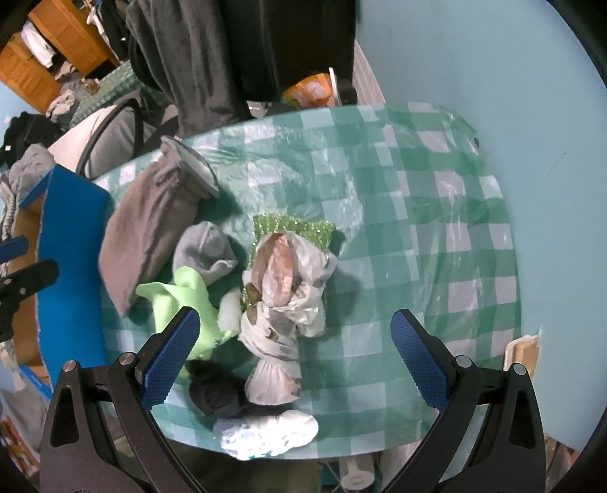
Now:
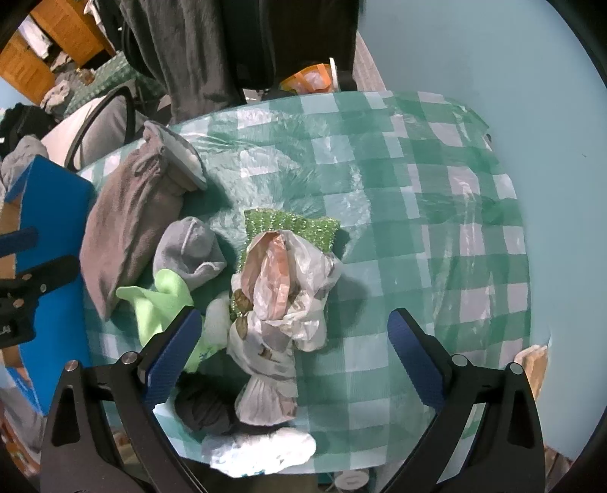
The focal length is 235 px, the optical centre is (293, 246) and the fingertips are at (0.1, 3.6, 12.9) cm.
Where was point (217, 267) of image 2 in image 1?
[230, 265]
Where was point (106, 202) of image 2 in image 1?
[127, 209]
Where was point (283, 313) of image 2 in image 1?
[287, 300]
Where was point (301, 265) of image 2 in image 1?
[302, 260]
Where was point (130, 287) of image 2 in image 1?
[151, 283]
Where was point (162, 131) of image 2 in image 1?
[178, 145]
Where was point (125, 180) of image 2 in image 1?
[146, 189]
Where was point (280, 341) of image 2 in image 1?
[285, 325]
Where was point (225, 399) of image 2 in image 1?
[237, 381]
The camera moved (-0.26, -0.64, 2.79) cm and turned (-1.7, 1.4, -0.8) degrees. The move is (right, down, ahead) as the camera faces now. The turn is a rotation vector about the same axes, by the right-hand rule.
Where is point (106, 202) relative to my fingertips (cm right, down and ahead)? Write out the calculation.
Match in image 1: (127, 209)
Lens distortion: too large to triangulate
Depth ≈ 17.1 cm
Right of the camera ≈ -18.1 cm
Down from the camera ≈ -4.2 cm
Offset = (right, down, depth) − fingertips = (-18.1, -4.2, 17.1) − (0.1, 3.6, 12.9) = (-18.2, -7.8, 4.2) cm
Between the fingers? no
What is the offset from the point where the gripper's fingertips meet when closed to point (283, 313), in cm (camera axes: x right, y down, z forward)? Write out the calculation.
Match in image 1: (287, 300)
Lens distortion: small
Corrected for the turn = (287, 300) rotated by (1.7, -1.4, 0.8) degrees = (281, 293)
Shift in y = 293 − 313 = -20 px
Pixels from centre = 293 − 246 = 47 px
Depth = (focal length × move down − pixels from centre × move ahead) / shift = (235 × (-0.64) − 47 × 2.79) / (-20) = (-150.4 − 131.13) / (-20) = -281.53 / (-20) = 14.1 cm
Right of the camera ≈ -0.7 cm
Down from the camera ≈ 4.2 cm
Offset = (right, down, depth) − fingertips = (-0.7, 4.2, 14.1) − (0.1, 3.6, 12.9) = (-0.8, 0.6, 1.2) cm
Between the fingers? maybe
